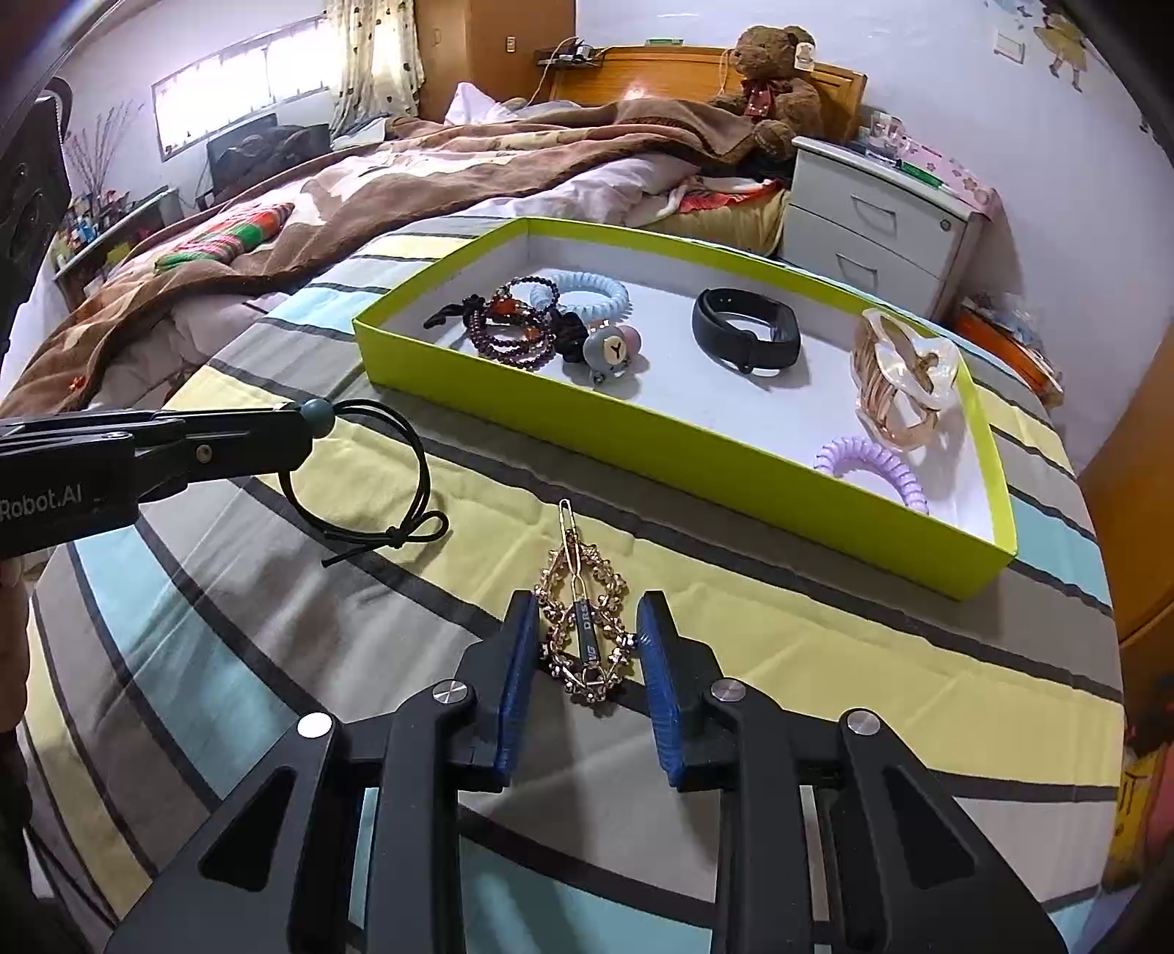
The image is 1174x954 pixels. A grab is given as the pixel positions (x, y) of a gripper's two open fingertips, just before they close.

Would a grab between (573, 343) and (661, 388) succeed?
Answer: Yes

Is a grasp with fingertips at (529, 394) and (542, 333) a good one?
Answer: No

